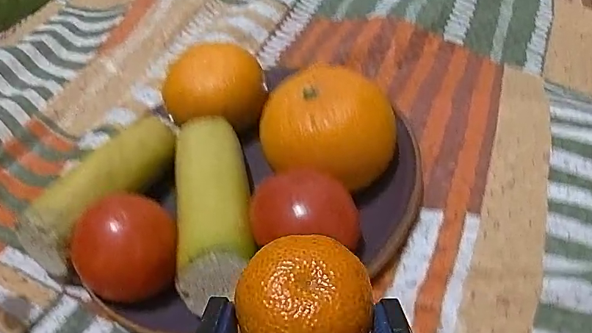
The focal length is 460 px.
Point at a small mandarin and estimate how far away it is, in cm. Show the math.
Position in the image: (305, 301)
Edges: (234, 303), (373, 303)
Size in pixels = 373 - 234 = 139 px
Actual size ~ 3.6 cm
Depth = focal length * actual size / size in pixels = 460 * 3.6 / 139 = 11.9 cm
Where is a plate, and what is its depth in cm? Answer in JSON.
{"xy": [404, 186], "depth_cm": 21.8}
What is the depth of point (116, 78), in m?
0.356
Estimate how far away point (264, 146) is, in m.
0.227
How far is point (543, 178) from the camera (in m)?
0.222
